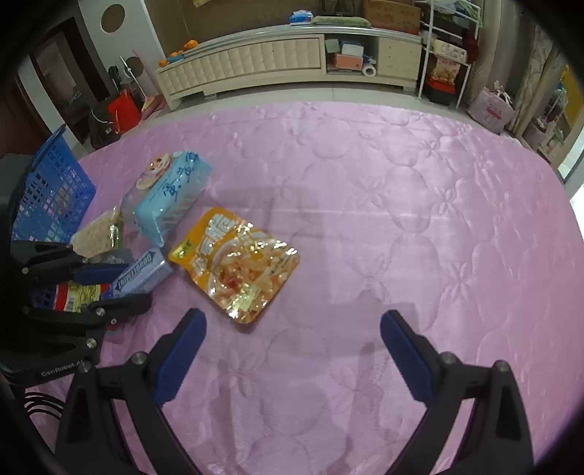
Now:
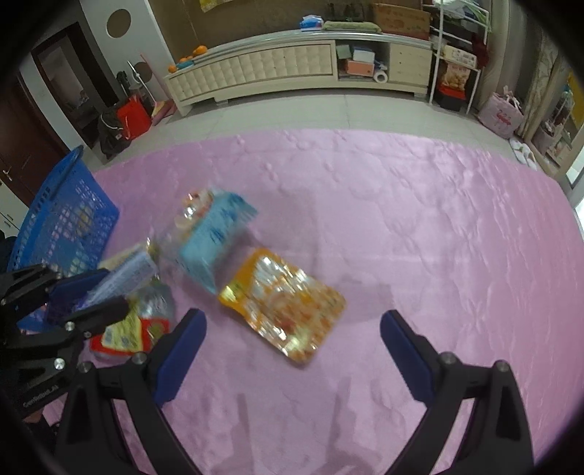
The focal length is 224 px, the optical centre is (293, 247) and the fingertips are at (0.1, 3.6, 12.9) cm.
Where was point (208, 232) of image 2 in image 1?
[162, 188]
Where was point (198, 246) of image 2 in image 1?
[151, 202]
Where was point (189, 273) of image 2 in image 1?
[143, 232]
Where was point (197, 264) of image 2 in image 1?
[149, 220]
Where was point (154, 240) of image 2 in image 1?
[120, 208]
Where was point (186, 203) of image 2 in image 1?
[149, 167]
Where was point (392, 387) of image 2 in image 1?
[355, 362]
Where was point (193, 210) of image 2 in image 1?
[153, 172]
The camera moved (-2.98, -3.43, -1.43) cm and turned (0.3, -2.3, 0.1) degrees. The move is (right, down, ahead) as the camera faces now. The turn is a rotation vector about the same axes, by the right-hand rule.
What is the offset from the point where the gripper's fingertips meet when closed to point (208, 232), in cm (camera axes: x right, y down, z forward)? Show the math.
In image 1: (162, 188)
Lens distortion: too large to triangulate
Depth: about 17.5 cm
Right of the camera: about -7.0 cm
Down from the camera: about -1.3 cm
From the fingertips = (right, down, depth) - fingertips = (-7.0, -1.3, 17.5) - (0.1, 3.6, 12.9) = (-7.1, -4.9, 4.6) cm
If I closed now, would that point be between the fingertips? no
